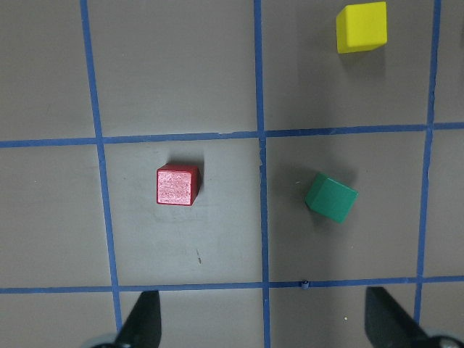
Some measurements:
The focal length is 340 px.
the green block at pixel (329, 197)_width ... 61 mm
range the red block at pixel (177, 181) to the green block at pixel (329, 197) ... 210 mm
